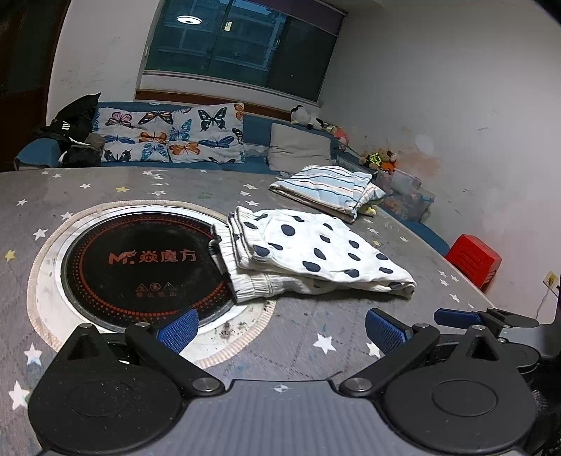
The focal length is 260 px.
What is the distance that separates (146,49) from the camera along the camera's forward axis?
1.462 meters

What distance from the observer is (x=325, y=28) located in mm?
2338

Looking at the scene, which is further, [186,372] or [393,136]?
[393,136]

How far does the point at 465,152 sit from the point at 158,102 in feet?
7.716

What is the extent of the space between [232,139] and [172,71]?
3.967 feet

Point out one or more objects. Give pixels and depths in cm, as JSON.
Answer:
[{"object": "round black cooktop", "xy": [140, 266], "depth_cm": 26.8}, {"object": "folded striped cloth", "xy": [329, 189], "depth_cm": 56.3}, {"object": "grey star-patterned table", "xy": [305, 333], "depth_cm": 25.3}, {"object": "red box", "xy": [473, 259], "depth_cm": 118.3}]

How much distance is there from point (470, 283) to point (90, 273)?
2.238 feet

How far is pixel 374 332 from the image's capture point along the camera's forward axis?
12.4 cm

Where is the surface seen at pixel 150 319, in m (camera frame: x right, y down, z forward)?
(-0.125, 0.069, 0.215)

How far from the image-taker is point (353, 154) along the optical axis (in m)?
2.368

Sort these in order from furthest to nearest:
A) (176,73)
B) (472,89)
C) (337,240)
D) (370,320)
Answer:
(176,73) → (472,89) → (337,240) → (370,320)

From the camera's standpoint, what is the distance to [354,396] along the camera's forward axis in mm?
56

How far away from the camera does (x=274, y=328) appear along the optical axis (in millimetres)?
248

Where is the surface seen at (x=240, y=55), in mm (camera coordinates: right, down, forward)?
(-469, -2041, 2239)

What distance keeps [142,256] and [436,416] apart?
31.9 cm

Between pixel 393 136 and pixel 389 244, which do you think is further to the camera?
pixel 393 136

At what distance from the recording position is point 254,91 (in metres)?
2.357

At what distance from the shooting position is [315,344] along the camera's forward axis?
24.3 cm
